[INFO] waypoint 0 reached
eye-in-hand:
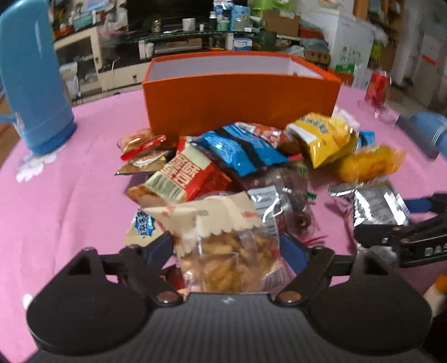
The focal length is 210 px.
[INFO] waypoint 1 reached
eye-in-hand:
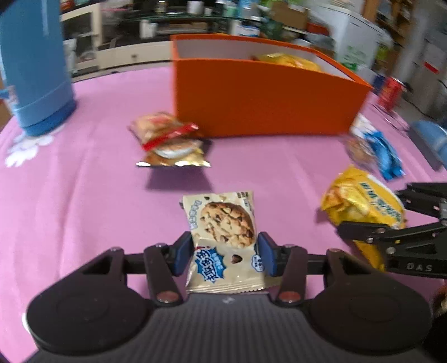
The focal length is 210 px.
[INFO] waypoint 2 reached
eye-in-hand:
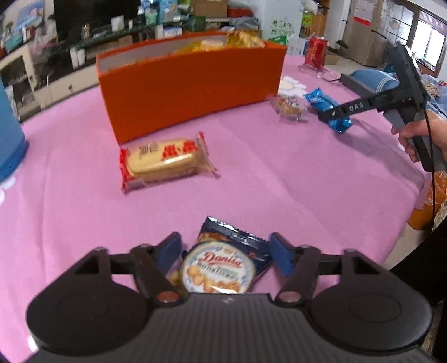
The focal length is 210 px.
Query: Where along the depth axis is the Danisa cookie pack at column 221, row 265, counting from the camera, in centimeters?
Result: 12.4 centimeters
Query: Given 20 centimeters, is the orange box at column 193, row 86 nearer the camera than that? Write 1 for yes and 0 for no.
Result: 0
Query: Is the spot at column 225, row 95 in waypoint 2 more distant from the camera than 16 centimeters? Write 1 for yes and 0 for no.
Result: 1
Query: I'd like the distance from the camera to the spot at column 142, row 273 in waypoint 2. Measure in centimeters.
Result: 7.2 centimeters
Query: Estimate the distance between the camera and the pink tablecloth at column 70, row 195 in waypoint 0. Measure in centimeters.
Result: 21.6 centimeters
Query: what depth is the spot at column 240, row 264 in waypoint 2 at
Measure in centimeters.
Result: 12.5 centimeters
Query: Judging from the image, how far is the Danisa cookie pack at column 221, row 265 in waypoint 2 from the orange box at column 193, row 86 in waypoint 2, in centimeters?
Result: 22.6 centimeters
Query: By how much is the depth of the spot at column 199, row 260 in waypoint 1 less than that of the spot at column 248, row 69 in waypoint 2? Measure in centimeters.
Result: 15.0 centimeters
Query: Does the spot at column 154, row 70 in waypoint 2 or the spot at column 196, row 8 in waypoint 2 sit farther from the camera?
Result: The spot at column 196, row 8 in waypoint 2
